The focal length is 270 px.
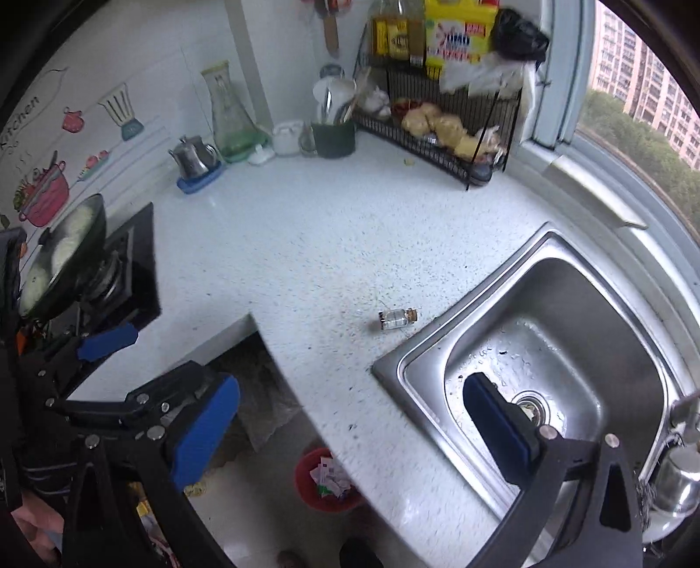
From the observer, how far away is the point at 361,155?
49.0cm

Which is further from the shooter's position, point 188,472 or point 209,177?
point 209,177

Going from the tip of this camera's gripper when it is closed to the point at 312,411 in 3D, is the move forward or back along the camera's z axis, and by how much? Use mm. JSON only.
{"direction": "forward", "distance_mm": 124}

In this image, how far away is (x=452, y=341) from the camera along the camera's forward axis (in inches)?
10.94

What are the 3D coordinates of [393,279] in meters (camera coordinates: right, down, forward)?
(0.052, -0.023, 0.326)

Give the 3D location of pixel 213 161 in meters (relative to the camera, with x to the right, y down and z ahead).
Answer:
(-0.312, -0.310, 0.484)

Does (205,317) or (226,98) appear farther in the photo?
(226,98)

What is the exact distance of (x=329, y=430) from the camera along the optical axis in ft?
0.793

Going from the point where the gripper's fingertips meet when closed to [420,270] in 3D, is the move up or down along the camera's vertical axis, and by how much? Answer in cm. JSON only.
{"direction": "up", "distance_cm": 7.1}

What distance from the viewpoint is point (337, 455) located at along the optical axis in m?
0.228

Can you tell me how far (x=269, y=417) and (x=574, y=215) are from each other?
1021mm

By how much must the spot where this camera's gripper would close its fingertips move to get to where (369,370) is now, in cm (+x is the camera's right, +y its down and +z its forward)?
(1.8, 3.9, 14.1)

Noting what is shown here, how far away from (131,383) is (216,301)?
7.45 inches

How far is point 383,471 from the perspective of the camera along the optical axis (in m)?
0.215

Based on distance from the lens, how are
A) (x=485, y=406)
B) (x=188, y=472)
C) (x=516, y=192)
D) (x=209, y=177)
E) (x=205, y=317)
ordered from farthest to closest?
(x=209, y=177)
(x=516, y=192)
(x=205, y=317)
(x=485, y=406)
(x=188, y=472)

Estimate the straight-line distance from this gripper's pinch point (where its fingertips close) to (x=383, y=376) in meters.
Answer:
0.144

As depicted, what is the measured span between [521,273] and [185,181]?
689mm

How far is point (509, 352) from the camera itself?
17.44 inches

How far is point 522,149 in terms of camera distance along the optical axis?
38.1 centimetres

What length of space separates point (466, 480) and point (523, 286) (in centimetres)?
30.0

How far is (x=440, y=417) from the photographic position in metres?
0.235

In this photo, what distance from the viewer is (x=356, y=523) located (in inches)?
28.25

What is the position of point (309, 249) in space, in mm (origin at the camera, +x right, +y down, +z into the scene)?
(-59, -69, 366)

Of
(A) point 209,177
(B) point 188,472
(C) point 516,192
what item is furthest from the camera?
(A) point 209,177

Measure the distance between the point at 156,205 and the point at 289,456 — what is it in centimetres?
95.3

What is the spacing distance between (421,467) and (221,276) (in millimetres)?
355

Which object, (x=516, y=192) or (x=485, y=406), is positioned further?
(x=516, y=192)
